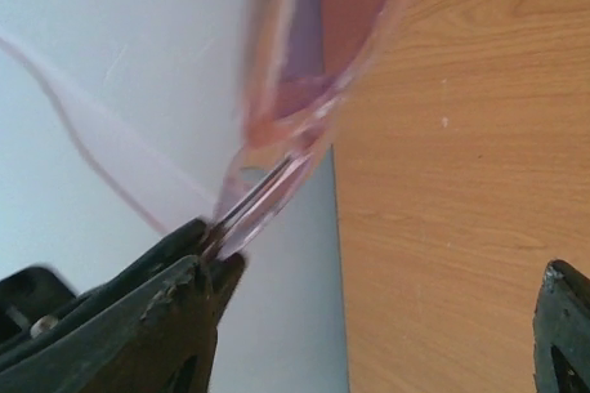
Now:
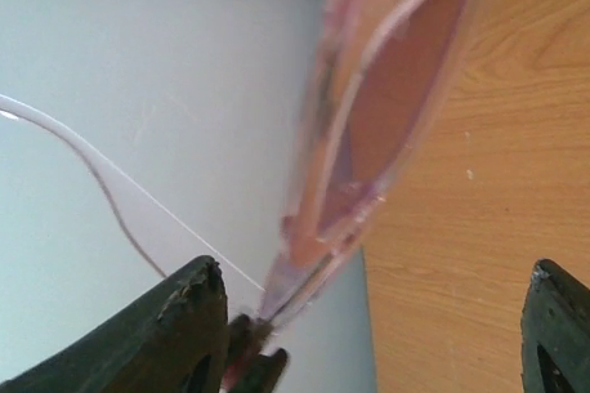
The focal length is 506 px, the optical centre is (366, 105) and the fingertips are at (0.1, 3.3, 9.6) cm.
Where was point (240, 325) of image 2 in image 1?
[194, 228]
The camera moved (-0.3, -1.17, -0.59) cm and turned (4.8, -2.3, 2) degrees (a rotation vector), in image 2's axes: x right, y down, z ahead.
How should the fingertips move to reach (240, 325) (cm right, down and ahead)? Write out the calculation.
Same point in image 1: (194, 228)
Lens distortion: small
Corrected for the turn = (194, 228) rotated by (-4.8, 2.3, -2) degrees = (218, 278)
Parallax in y = 278 − 325 = -47 px
Pixels from centre = 278 − 105 = 173 px
Depth = (focal length × move down − pixels from centre × move ahead) ÷ parallax = (506 × (-1.17) − 173 × (-0.59)) ÷ (-47) = (-592.02 − (-102.07)) ÷ (-47) = -489.95 ÷ (-47) = 10.4 cm
Right of the camera = (x − centre x) × depth ÷ focal length = (240 − 366) × 10.4 ÷ 506 = -2.6 cm
Down from the camera = (y − centre y) × depth ÷ focal length = (325 − 105) × 10.4 ÷ 506 = 4.5 cm
From the fingertips = (right, down, depth) − fingertips = (-2.6, 4.5, 10.4) − (0.1, 3.3, 9.6) = (-2.7, 1.2, 0.8) cm
Would closing now pinch that exact spot? maybe
